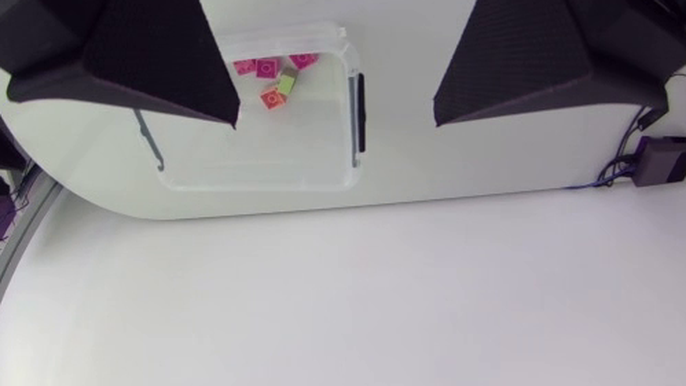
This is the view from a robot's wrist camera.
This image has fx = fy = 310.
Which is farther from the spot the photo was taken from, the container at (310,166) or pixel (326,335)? Looks like pixel (326,335).
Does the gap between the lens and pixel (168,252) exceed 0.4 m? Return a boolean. True
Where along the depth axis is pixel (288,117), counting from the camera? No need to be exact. Roughly 0.47 m from the viewpoint.
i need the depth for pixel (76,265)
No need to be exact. Estimated at 0.74 m.
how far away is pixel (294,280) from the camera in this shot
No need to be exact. Estimated at 0.60 m.
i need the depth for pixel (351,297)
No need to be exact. It's 0.55 m away.
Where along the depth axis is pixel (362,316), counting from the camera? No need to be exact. Pixel (362,316) sits about 0.52 m away.
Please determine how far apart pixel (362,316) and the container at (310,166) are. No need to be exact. Straight line: 0.29 m.
